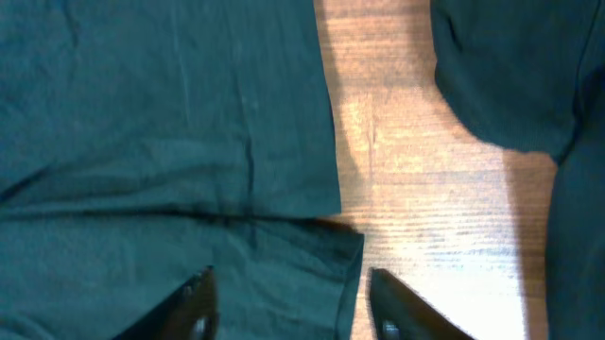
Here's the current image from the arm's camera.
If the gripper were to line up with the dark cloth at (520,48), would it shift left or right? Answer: right
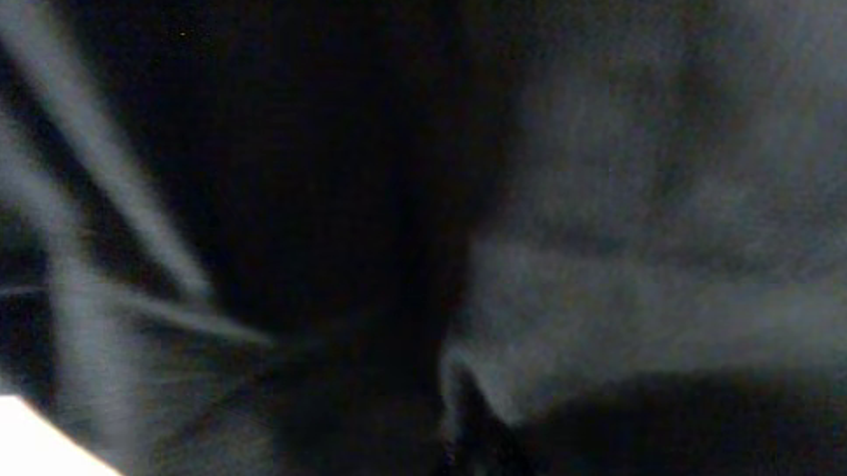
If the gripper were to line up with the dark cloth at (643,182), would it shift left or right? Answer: right
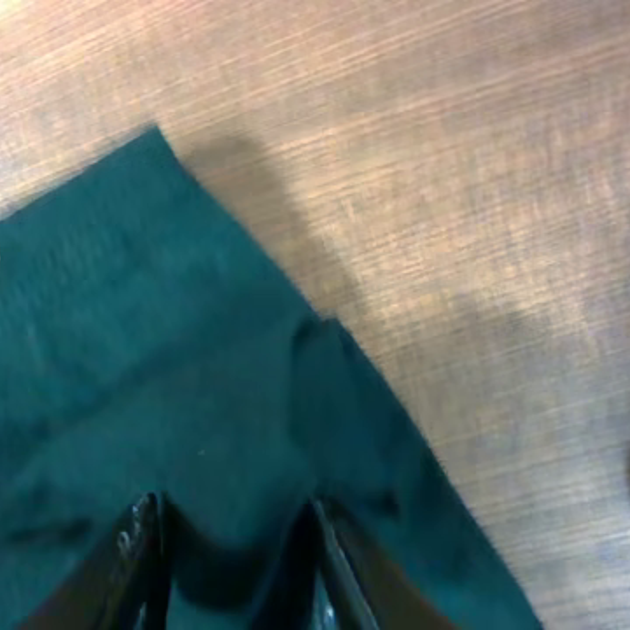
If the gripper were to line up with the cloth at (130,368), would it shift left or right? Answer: left
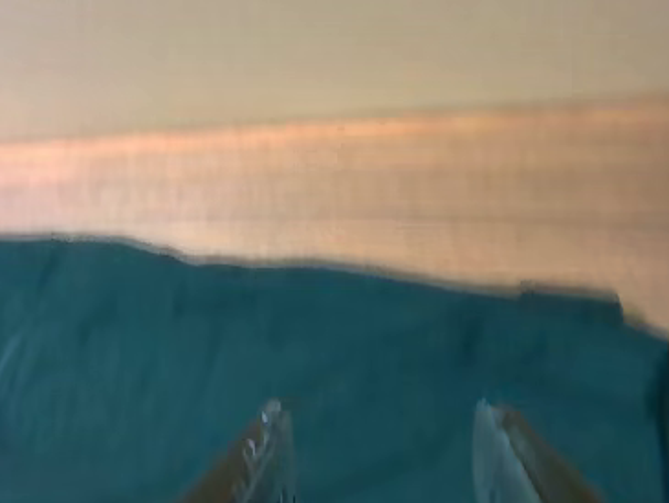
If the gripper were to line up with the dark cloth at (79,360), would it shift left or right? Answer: left
